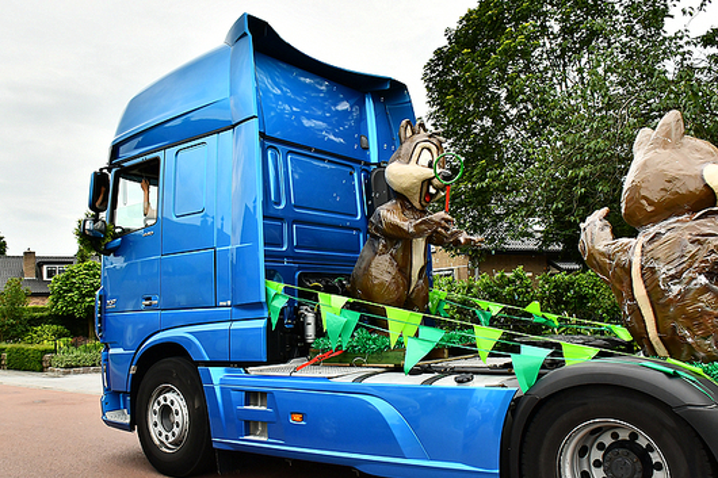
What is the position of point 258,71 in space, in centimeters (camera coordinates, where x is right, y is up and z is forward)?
(-83, 139, 535)

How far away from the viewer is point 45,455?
6.78 m

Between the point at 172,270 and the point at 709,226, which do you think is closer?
the point at 709,226

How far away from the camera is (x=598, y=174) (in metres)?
12.3

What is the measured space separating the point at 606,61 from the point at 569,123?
134cm

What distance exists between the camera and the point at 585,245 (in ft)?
14.3

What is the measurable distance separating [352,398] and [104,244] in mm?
3365

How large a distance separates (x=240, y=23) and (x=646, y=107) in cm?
1005

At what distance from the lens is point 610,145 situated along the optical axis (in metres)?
11.9

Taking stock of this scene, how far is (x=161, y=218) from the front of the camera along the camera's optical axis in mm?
5718

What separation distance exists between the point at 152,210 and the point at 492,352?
3463mm

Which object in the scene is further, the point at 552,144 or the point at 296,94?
the point at 552,144

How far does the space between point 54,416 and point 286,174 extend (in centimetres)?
706

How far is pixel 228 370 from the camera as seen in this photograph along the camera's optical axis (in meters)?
4.94

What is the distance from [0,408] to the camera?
11180mm

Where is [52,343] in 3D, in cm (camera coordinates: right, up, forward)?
(-1008, -343, 2102)

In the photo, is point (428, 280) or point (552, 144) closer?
point (428, 280)

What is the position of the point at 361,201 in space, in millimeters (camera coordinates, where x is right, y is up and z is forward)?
(18, 358, 6115)

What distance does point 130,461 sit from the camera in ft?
20.6

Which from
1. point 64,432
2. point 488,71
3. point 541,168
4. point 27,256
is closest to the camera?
point 64,432

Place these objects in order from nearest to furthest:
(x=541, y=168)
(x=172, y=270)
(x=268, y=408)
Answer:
(x=268, y=408)
(x=172, y=270)
(x=541, y=168)

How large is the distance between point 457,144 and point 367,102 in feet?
46.7

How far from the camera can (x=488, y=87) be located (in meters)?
18.7
